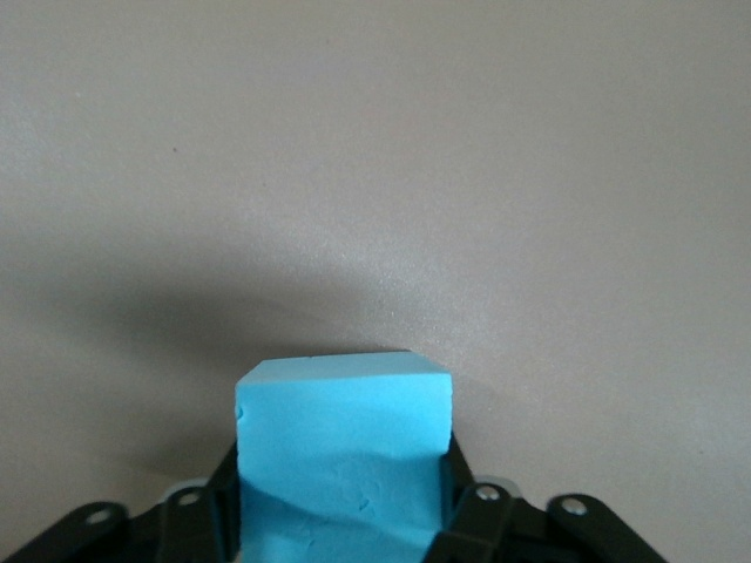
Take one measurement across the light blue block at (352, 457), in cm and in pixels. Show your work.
Real size ≈ 5.7 cm
Edge pixels: (238, 457), (439, 457)
Apparent size = 439 - 238 = 201 px
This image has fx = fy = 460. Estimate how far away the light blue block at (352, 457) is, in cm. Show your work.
Depth = focal length * real size / apparent size = 460 * 5.7 / 201 = 13.0 cm
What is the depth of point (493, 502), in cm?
10.8
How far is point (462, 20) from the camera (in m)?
0.20
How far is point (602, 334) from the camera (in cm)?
20.0
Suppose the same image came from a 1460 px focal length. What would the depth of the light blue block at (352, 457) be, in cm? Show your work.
Depth = focal length * real size / apparent size = 1460 * 5.7 / 201 = 41.4 cm
